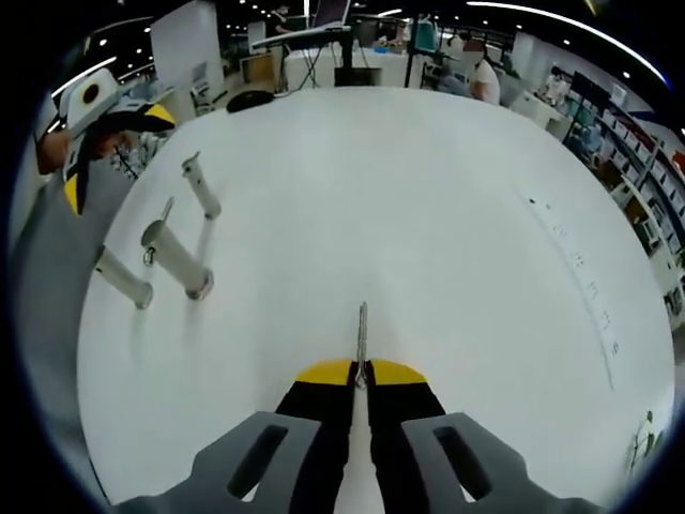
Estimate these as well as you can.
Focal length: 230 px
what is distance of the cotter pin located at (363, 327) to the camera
13.4 cm
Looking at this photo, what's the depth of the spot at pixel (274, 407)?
10.6 cm
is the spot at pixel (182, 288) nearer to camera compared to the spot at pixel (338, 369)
no
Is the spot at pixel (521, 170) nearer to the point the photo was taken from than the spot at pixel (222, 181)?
no
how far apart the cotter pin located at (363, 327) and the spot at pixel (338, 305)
2.2 cm
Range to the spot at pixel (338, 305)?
14.4 cm
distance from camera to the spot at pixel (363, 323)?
13.5 cm
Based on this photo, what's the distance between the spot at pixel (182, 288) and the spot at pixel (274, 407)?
11.7 cm
